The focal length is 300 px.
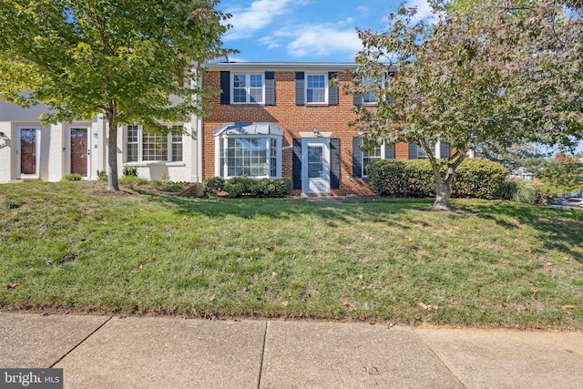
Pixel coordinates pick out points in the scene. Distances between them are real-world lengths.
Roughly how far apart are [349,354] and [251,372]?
2.95 feet

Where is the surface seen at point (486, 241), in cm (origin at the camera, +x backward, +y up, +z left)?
(-522, -83, -343)

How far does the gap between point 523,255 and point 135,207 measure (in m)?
7.20

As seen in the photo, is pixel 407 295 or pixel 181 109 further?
pixel 181 109

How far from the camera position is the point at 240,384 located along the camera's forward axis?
2.29 m

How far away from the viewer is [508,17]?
5461mm

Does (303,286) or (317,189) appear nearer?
(303,286)

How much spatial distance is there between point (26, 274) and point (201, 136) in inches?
370

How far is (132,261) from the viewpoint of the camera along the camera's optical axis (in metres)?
4.18

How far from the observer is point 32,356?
8.43 ft

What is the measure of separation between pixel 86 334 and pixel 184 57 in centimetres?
641

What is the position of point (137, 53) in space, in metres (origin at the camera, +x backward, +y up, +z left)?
(-5.53, 2.63, 2.87)

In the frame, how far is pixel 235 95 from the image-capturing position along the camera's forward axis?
12.8 metres

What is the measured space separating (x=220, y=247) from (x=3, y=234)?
3.35 metres

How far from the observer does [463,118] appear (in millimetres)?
4996

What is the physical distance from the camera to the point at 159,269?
4.05 metres

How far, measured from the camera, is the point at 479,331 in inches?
130

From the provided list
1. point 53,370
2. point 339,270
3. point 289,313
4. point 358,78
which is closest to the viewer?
point 53,370

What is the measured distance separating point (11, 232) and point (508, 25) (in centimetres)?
849

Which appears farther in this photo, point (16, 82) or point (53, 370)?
point (16, 82)

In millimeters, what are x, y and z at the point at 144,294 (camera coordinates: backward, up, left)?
(-3617, -1220, 1791)

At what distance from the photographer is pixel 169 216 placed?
18.8 feet

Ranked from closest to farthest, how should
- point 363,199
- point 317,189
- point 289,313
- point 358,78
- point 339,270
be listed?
point 289,313 → point 339,270 → point 358,78 → point 363,199 → point 317,189
